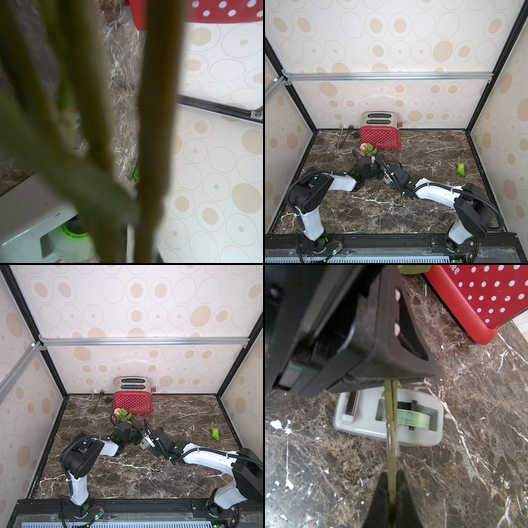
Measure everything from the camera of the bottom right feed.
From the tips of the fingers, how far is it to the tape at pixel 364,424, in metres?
0.058m
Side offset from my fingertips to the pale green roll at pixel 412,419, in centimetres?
1.8cm to the right
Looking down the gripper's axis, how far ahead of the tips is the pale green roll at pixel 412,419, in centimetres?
5.5cm
